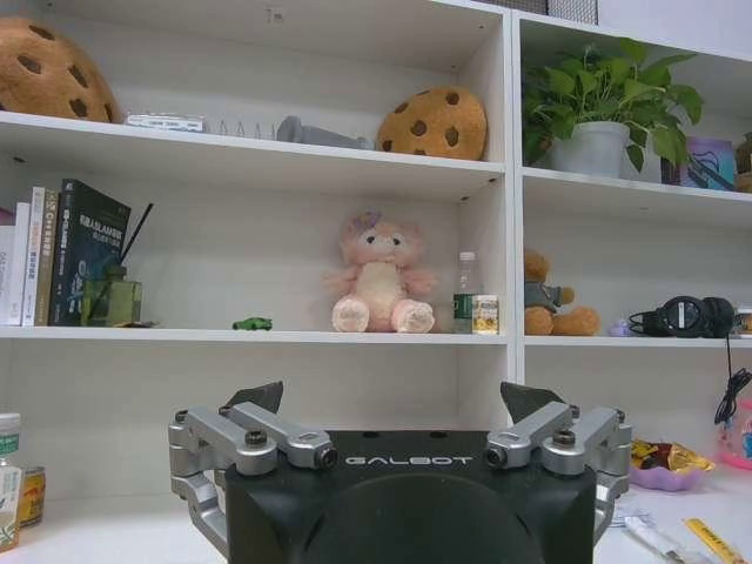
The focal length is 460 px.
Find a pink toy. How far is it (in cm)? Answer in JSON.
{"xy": [382, 252], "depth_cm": 97.8}
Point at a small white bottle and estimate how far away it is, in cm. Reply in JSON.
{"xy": [468, 284], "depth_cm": 98.9}
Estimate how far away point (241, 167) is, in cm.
90.5
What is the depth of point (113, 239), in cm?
92.7
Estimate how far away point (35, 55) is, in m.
0.77
